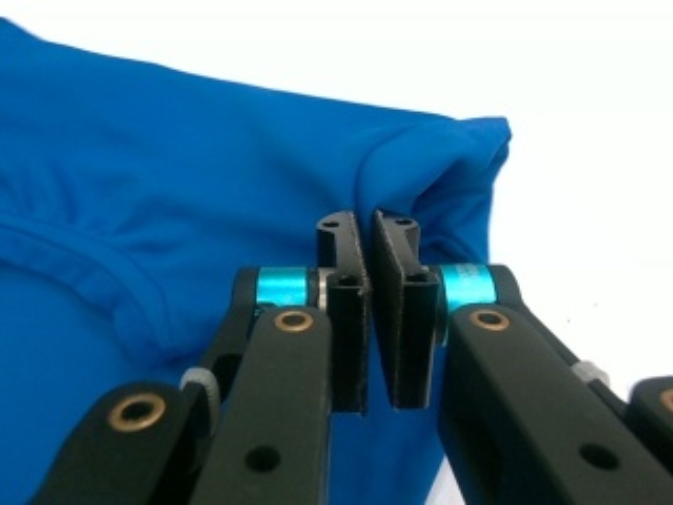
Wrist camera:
**Point (x=278, y=112) nearer to the lens than point (x=135, y=24)? Return a boolean.**
true

**Say how much deeper point (x=352, y=74) sits than point (x=106, y=192). Reply in plain English.**
4.5 cm behind.

**Give me the depth of point (x=526, y=205). Reply in plain English.**
About 16.6 cm from the camera.

**Okay, point (x=400, y=228) versus point (x=87, y=177): which one's closer to the camera? Reply in plain English.**
I'd say point (x=400, y=228).

**Distance from point (x=106, y=192) to point (x=400, y=228)? Reply in plain English.**
About 12.8 cm apart.

**So how far is point (x=87, y=177) from point (x=352, y=74)? Reply in plain English.**
Around 12.8 cm, point to point.

